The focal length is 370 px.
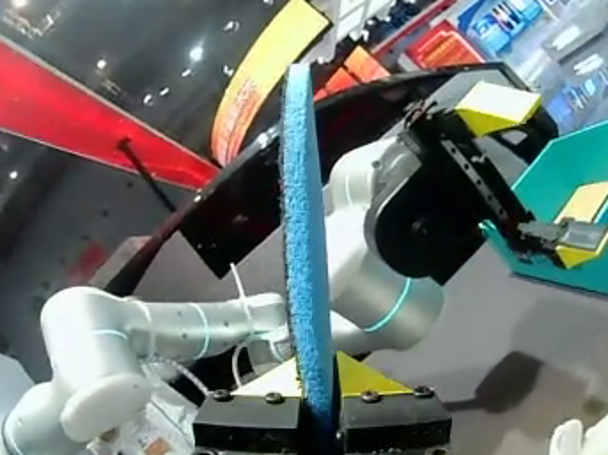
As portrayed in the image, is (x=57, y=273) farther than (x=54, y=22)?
Yes

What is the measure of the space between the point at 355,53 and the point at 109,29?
463.9 centimetres

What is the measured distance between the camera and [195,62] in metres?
6.521

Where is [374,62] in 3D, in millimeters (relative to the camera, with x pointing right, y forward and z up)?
(1368, 6809, 3243)

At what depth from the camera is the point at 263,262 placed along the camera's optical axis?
2.664m

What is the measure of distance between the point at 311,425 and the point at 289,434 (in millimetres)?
13

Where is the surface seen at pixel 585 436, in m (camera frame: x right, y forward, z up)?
(0.220, 0.200, -0.169)

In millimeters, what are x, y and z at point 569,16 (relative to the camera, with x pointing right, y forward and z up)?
(4600, 4572, 3690)

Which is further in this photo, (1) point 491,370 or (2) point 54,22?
(2) point 54,22

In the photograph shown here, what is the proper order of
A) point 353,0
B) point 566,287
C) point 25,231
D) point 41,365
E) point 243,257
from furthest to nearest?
point 353,0 > point 25,231 > point 41,365 > point 243,257 > point 566,287

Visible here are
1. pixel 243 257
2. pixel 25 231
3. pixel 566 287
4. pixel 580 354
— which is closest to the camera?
pixel 580 354

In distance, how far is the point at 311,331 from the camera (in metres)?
0.092

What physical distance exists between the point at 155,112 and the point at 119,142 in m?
0.939

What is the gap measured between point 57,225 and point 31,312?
173.4cm

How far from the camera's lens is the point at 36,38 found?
3.931 metres

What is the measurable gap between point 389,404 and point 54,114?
655.3cm

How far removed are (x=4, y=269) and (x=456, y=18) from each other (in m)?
10.353

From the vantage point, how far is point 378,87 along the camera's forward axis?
2.673 meters

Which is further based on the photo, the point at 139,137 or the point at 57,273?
the point at 139,137

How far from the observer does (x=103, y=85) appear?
548.3 cm

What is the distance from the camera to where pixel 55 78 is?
4508 mm

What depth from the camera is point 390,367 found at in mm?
863

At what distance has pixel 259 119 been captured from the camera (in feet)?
22.793
